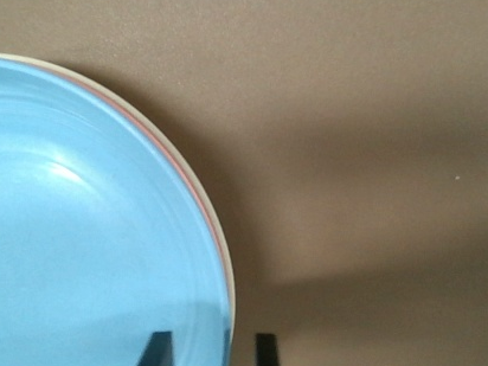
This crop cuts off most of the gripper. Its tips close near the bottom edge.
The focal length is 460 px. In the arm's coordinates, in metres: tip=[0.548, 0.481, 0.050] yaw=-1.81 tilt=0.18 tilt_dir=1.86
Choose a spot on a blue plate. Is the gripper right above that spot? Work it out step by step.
Blue plate: at (38, 231)
Spot straight below the gripper: (221, 345)
Gap right in the image ≈ -0.087 m
Gap up in the image ≈ 0.035 m
Image right, in the arm's axes = (cos(yaw), sin(yaw)) = (cos(-1.81), sin(-1.81)) = (-0.237, -0.972)
Image up, in the arm's axes = (-sin(yaw), cos(yaw)) = (0.972, -0.237)
Move = gap right · image right + gap up · image up = -0.087 · (-0.237, -0.972) + 0.035 · (0.972, -0.237) = (0.055, 0.076) m
Target = tip + move = (0.548, 0.481) + (0.055, 0.076) = (0.603, 0.557) m
Length of the move = √(0.055² + 0.076²) = 0.094 m
Lined up (within 0.02 m)? 0.094 ≥ 0.02, so no
